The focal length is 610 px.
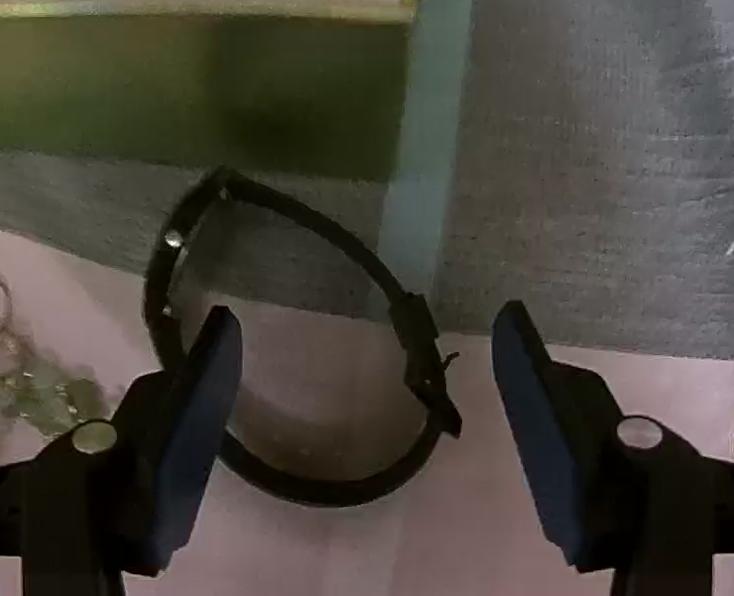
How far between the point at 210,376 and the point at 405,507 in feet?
0.20

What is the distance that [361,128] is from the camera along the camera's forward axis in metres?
0.12

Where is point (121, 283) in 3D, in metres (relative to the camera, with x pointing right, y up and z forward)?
(-0.062, 0.002, 0.146)

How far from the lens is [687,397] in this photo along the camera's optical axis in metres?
0.14

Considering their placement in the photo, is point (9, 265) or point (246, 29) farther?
point (9, 265)

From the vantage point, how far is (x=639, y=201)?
14.7cm

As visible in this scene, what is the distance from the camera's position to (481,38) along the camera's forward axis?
6.05 inches

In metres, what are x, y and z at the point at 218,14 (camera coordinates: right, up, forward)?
(-0.022, 0.040, 0.079)

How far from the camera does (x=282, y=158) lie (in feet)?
0.45

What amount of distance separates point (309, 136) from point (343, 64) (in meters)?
0.03

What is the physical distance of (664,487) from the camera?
71mm

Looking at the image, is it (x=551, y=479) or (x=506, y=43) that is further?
(x=506, y=43)

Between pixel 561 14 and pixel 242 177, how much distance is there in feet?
0.33

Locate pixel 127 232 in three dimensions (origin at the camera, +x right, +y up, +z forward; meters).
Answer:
(-0.061, 0.015, 0.148)

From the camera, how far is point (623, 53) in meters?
0.15

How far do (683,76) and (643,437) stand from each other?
0.11 m

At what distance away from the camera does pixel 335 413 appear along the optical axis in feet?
0.47

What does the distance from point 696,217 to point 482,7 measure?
0.274 feet

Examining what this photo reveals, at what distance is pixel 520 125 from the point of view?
0.493ft

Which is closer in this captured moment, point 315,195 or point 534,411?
point 534,411

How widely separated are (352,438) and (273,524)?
0.093 feet
